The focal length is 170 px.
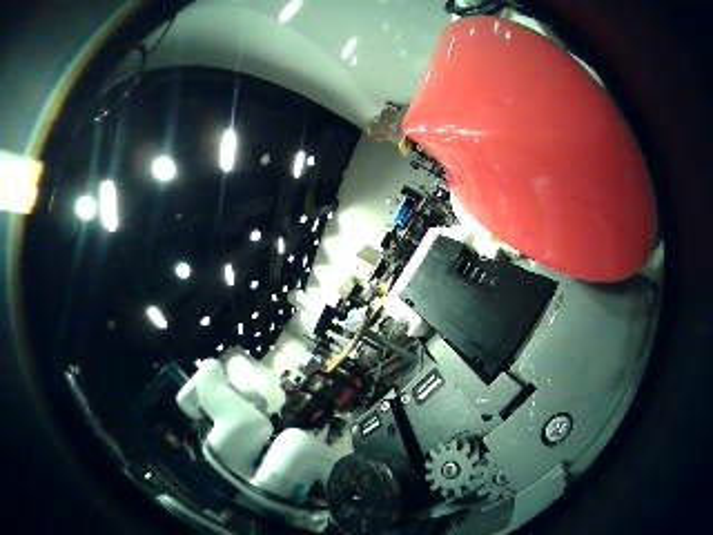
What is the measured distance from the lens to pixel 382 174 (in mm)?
5561

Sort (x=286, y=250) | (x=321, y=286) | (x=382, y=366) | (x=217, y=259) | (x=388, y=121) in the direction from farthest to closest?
1. (x=321, y=286)
2. (x=286, y=250)
3. (x=217, y=259)
4. (x=382, y=366)
5. (x=388, y=121)

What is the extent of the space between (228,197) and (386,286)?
363.4cm

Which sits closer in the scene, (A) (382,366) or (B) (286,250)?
(A) (382,366)

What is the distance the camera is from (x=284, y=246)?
5.436m

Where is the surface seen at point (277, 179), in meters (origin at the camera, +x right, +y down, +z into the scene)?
(-1.976, -2.187, 3.861)

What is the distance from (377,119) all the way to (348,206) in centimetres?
490.8

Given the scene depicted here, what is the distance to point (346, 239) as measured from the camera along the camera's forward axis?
6.749 metres

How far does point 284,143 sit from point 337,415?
5.537 meters

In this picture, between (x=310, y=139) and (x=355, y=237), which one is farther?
(x=355, y=237)

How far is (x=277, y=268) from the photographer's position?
575.7 cm

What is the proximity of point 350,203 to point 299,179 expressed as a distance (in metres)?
2.376

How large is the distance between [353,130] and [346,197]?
258.1 cm

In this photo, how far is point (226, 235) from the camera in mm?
3345

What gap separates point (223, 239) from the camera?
334.6 cm

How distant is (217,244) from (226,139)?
2.386 m

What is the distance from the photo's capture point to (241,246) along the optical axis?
13.027 feet

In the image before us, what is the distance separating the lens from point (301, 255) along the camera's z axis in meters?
6.931

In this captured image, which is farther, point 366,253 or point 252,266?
point 366,253

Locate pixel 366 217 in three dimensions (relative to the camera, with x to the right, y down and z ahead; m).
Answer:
(0.467, -1.758, 6.227)

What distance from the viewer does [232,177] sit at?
2.766 m

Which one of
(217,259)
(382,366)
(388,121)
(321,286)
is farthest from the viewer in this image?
(321,286)

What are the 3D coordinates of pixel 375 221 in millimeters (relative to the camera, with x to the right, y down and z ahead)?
(785, -1558, 6108)
